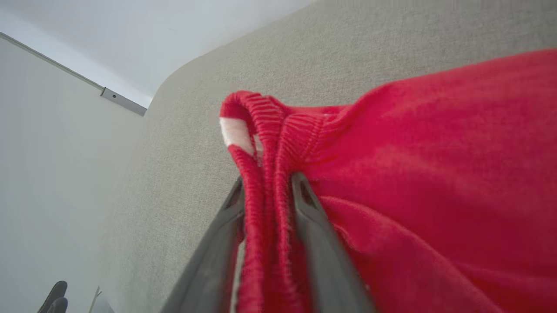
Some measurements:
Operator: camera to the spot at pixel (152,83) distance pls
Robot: roughly 75.3 centimetres
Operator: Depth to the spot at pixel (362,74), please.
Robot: roughly 16.2 centimetres
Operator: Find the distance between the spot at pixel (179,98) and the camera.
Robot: roughly 39.3 centimetres
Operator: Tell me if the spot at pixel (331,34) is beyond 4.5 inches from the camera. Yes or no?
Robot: yes
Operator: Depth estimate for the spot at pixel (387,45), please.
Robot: roughly 15.9 centimetres
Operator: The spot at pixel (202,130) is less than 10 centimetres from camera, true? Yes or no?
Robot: no
